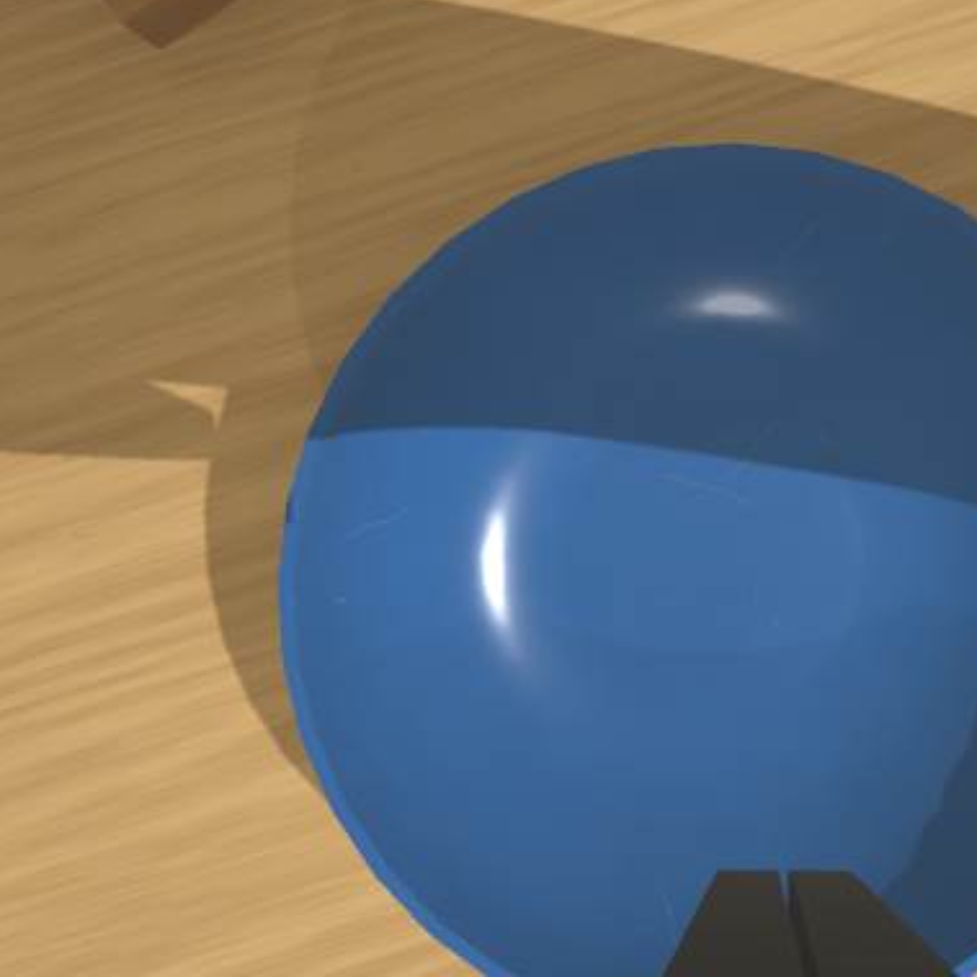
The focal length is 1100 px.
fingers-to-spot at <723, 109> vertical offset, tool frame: up: 4 in
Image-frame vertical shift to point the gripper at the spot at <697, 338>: up
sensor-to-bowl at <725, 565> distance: 10 in
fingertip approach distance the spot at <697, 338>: 6 in
